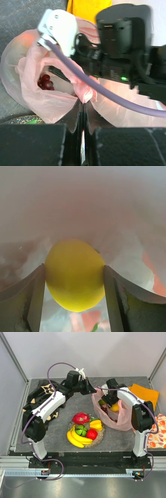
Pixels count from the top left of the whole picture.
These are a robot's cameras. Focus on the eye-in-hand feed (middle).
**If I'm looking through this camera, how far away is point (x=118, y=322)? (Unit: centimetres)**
9.6 cm or so.

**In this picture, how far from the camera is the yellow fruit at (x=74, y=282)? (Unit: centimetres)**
Close to 13.3 cm.

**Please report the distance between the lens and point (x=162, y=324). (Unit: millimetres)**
It's 53 mm away.

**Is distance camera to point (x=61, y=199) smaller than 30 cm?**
yes

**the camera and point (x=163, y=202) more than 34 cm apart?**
no

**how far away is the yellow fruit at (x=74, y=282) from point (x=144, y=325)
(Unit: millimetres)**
78 mm

